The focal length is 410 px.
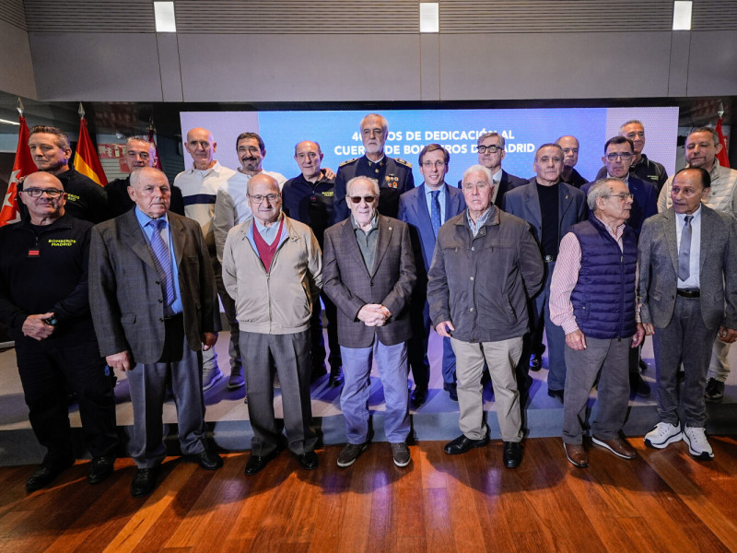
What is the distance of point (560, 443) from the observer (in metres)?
2.74

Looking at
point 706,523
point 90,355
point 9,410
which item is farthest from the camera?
point 9,410

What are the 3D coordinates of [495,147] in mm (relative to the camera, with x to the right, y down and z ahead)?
(927, -941, 3014)

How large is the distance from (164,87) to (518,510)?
512 cm

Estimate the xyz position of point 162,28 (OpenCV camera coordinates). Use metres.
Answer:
(-2.26, -2.73, 4.52)

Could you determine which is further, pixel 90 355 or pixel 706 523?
pixel 90 355

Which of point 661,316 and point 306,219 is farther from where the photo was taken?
point 306,219

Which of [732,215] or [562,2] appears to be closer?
[732,215]

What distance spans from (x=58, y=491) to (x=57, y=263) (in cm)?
136

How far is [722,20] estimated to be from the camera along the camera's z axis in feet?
15.1

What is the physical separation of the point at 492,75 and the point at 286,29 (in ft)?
7.75

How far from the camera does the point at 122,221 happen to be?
2287 mm

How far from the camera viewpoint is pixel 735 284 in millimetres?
2408

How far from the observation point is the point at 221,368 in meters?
3.79

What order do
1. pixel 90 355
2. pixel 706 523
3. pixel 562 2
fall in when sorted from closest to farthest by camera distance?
pixel 706 523
pixel 90 355
pixel 562 2

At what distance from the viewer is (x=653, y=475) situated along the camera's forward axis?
2.38 m

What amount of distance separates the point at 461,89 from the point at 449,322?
3.33 meters

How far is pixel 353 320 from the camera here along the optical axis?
2.41m

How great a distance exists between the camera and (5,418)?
2.89 m

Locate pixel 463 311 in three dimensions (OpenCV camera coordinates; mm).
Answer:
(555, 201, 2396)

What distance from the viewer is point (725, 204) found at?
2.76m

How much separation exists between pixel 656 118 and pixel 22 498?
6.77 meters

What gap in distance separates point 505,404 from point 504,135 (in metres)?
3.62
